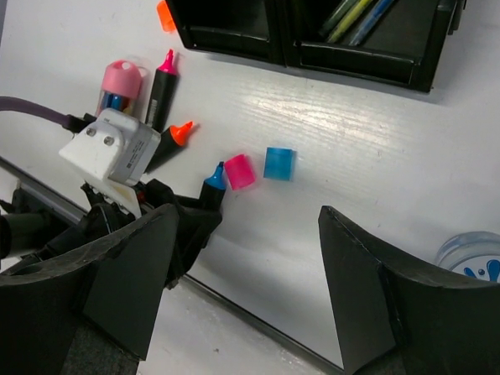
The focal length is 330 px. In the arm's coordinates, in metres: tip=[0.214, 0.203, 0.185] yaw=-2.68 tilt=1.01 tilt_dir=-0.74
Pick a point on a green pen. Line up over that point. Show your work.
Green pen: pixel (340, 12)
Where the gripper would land: (347, 198)
Gap right in the image ≈ 0.000 m
Gap up in the image ≈ 0.163 m
Image right, in the arm's axes = (cos(yaw), sin(yaw)) = (cos(-2.68), sin(-2.68)) = (-0.895, -0.445)
Image up, in the arm's axes = (-sin(yaw), cos(yaw)) = (0.445, -0.895)
Move = gap right · image right + gap up · image up = 0.000 · (-0.895, -0.445) + 0.163 · (0.445, -0.895) = (0.073, -0.146) m
New position = tip + move = (0.214, 0.203) + (0.073, -0.146) = (0.287, 0.057) m
Distance to move = √(0.073² + (-0.146)²) = 0.163 m
Lined up to begin with (within 0.02 m)? 0.163 ≥ 0.02, so no
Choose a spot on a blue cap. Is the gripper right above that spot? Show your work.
Blue cap: pixel (280, 158)
Where the gripper would land: (347, 198)
Gap right in the image ≈ -0.060 m
Gap up in the image ≈ 0.038 m
Image right, in the arm's axes = (cos(yaw), sin(yaw)) = (cos(-2.68), sin(-2.68)) = (-0.895, -0.445)
Image up, in the arm's axes = (-sin(yaw), cos(yaw)) = (0.445, -0.895)
Move = gap right · image right + gap up · image up = -0.060 · (-0.895, -0.445) + 0.038 · (0.445, -0.895) = (0.071, -0.007) m
New position = tip + move = (0.214, 0.203) + (0.071, -0.007) = (0.285, 0.196) m
Distance to move = √(0.071² + (-0.007)²) = 0.071 m
Lined up (within 0.02 m)? 0.071 ≥ 0.02, so no
